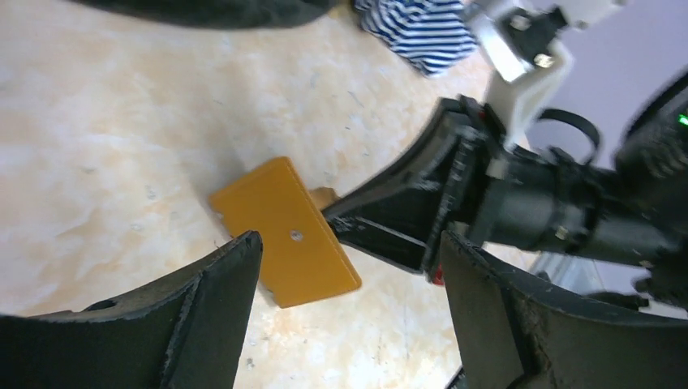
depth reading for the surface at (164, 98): 25.9cm
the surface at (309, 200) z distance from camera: 22.0cm
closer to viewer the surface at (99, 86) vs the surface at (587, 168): The surface at (587, 168)
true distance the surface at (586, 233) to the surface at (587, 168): 3.8cm
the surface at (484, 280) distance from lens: 10.1cm
